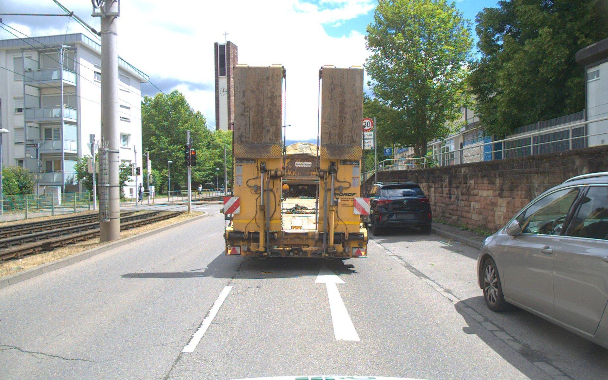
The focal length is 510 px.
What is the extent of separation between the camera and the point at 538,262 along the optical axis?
5.18 meters

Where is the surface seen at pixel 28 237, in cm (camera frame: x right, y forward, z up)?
(-843, 1535, -145)

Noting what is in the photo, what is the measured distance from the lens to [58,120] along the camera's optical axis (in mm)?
43353

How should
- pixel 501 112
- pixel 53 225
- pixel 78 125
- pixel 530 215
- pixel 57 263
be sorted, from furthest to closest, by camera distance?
pixel 78 125 → pixel 53 225 → pixel 501 112 → pixel 57 263 → pixel 530 215

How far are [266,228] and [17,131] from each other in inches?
1818

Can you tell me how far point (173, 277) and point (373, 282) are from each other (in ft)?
10.9

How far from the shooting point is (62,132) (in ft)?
150

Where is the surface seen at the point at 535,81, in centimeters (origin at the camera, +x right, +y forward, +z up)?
(699, 1576, 309)

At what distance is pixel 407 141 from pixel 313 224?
17357mm

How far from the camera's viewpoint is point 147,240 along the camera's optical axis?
13840 millimetres

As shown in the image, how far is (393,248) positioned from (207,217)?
1305 centimetres

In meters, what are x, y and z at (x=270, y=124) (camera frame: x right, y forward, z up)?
(-0.65, 8.82, 1.02)

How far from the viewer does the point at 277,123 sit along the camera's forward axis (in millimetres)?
8832

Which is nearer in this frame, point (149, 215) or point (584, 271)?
point (584, 271)

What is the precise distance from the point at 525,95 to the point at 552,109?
104 centimetres

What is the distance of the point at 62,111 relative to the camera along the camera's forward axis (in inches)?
1706

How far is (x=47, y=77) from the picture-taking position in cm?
4350

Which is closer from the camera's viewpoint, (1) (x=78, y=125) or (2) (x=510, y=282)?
(2) (x=510, y=282)

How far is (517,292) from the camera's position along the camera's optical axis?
18.7 feet

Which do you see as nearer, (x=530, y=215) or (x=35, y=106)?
(x=530, y=215)

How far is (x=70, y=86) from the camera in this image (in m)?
44.8

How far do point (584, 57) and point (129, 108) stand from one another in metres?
47.3

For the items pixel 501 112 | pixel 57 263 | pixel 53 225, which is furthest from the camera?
pixel 53 225
